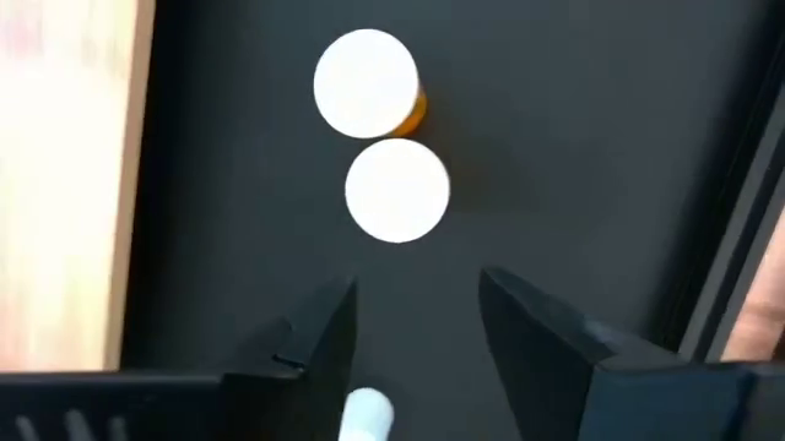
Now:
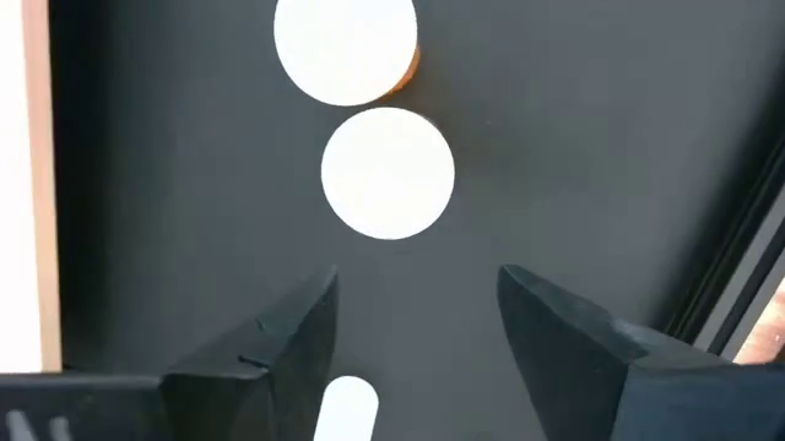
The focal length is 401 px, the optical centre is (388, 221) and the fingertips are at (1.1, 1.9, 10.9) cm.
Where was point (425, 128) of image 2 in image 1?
[425, 153]
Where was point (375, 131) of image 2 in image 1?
[387, 157]
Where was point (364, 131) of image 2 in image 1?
[379, 158]
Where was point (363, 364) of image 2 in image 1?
[380, 374]
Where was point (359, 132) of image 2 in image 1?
[375, 159]
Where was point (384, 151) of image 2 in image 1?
[393, 170]
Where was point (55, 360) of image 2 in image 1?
[114, 360]
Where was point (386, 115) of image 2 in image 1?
[395, 145]
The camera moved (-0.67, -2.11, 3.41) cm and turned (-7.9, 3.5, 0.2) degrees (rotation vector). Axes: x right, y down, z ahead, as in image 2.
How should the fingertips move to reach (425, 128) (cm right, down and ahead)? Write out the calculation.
Match in image 1: (425, 153)
Lens distortion: small
Corrected for the turn = (425, 153) rotated by (7.9, -3.5, -0.2) degrees = (401, 95)
Shift in y = 95 - 128 = -33 px
Pixels from centre = 95 - 221 = -126 px
Depth = (focal length × move down - pixels from centre × move ahead) / shift = (401 × (-2.11) - (-126) × 3.41) / (-33) = (-846.11 - (-429.66)) / (-33) = -416.45 / (-33) = 12.6 cm
Right of the camera = (x - centre x) × depth / focal length = (425 - 388) × 12.6 / 401 = 1.2 cm
Down from the camera = (y - centre y) × depth / focal length = (128 - 221) × 12.6 / 401 = -2.9 cm
From the fingertips = (right, down, depth) - fingertips = (1.2, -2.9, 12.6) - (1.1, 1.9, 10.9) = (0.1, -4.8, 1.7) cm
Between the fingers? no
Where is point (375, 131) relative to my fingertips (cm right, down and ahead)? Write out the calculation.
Match in image 1: (387, 157)
Lens distortion: small
Corrected for the turn = (387, 157) rotated by (7.9, -3.5, -0.2) degrees = (362, 98)
Shift in y = 98 - 131 = -33 px
Pixels from centre = 98 - 221 = -123 px
Depth = (focal length × move down - pixels from centre × move ahead) / shift = (401 × (-2.11) - (-123) × 3.41) / (-33) = (-846.11 - (-419.43)) / (-33) = -426.68 / (-33) = 12.9 cm
Right of the camera = (x - centre x) × depth / focal length = (375 - 388) × 12.9 / 401 = -0.4 cm
Down from the camera = (y - centre y) × depth / focal length = (131 - 221) × 12.9 / 401 = -2.9 cm
From the fingertips = (right, down, depth) - fingertips = (-0.4, -2.9, 12.9) - (1.1, 1.9, 10.9) = (-1.5, -4.8, 2.0) cm
Between the fingers? no
